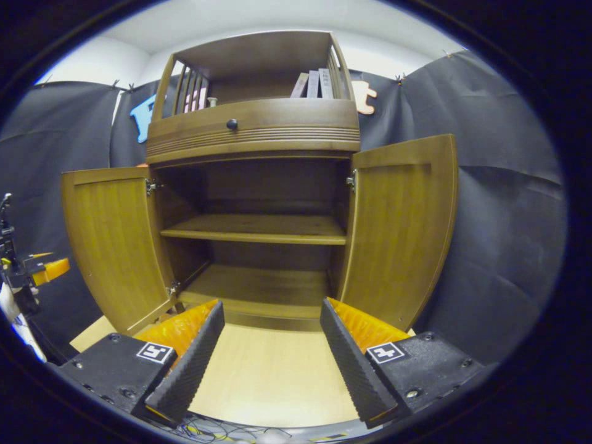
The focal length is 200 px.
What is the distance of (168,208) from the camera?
0.514 metres

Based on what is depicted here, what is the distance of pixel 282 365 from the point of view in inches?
16.03

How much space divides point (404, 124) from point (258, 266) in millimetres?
1221

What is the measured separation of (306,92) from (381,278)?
70.5cm

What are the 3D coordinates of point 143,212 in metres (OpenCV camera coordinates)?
(-0.401, -0.032, 0.405)

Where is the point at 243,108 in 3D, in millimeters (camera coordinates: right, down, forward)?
(-113, -304, 378)

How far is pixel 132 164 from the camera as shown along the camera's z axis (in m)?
0.745

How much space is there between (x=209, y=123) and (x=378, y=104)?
993 mm

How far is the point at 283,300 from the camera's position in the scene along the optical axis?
2.023 feet

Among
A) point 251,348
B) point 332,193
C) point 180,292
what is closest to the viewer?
point 251,348

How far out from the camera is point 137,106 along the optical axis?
2.113 ft

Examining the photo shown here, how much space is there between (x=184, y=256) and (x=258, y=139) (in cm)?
52.9

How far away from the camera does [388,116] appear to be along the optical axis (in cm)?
89.6

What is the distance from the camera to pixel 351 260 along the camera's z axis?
1.485 ft

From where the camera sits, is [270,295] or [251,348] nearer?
[251,348]

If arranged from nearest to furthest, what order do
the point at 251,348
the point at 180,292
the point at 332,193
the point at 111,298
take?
the point at 111,298
the point at 251,348
the point at 180,292
the point at 332,193

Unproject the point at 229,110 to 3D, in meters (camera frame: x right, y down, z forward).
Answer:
(-0.147, -0.306, 0.378)

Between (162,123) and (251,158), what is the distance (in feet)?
0.955

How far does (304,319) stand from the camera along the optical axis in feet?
1.743

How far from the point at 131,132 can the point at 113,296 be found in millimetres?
993

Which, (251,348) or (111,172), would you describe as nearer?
(111,172)

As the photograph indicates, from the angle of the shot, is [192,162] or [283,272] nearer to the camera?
[192,162]

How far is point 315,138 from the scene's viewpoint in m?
0.394
